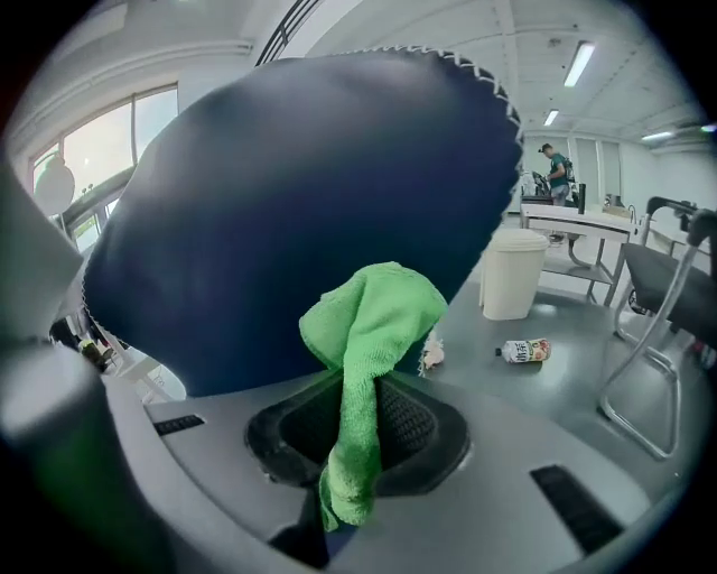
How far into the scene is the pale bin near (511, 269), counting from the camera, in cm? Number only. 55.8
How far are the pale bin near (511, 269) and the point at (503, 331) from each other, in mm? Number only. 277
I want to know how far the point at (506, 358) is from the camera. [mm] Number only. 475
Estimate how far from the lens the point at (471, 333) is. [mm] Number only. 662
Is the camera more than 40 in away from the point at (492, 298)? No
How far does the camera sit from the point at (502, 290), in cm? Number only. 62.0
